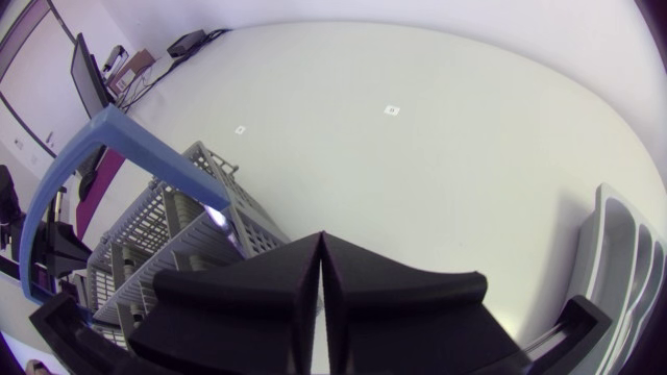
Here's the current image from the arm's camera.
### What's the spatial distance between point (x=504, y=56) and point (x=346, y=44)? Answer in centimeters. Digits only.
31.2

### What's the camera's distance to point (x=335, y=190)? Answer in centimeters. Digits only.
25.8

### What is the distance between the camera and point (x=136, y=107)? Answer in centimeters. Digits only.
69.0

